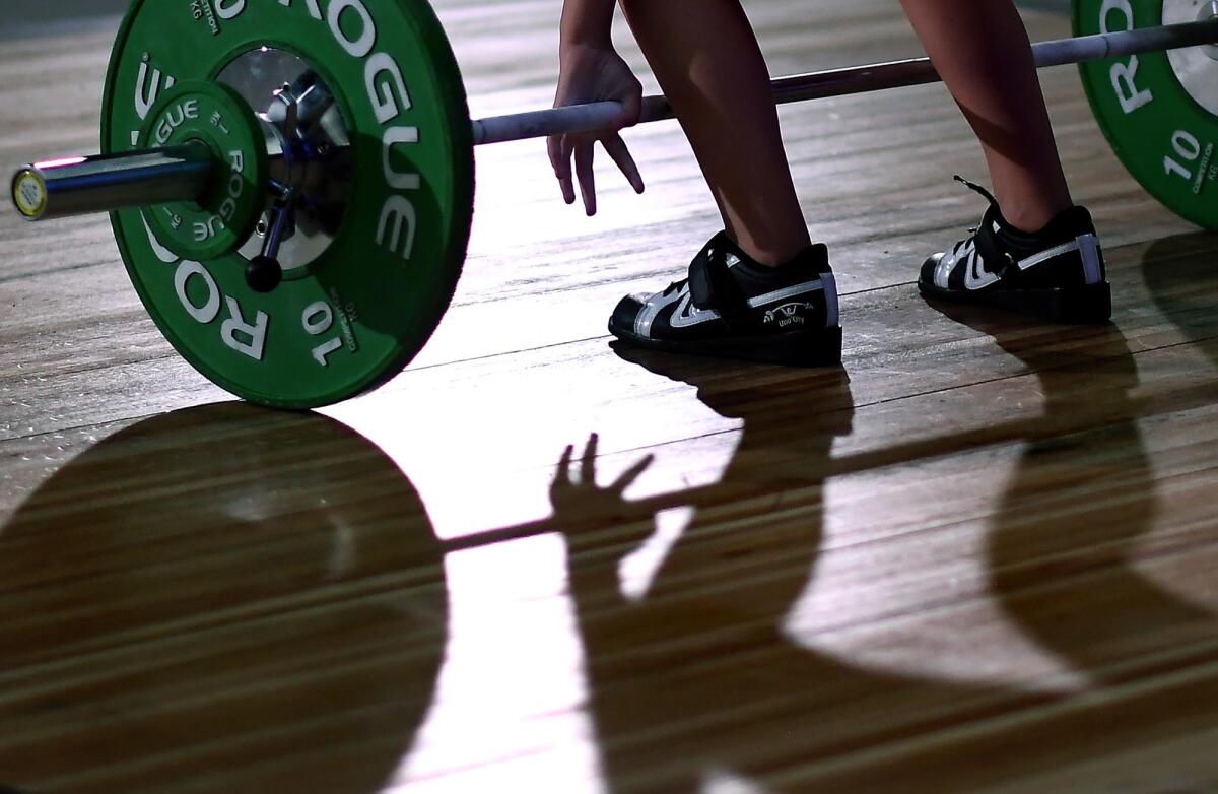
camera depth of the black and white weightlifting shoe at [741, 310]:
2.39m
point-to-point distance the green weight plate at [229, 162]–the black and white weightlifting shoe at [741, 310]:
0.56m
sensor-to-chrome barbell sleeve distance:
2.09m
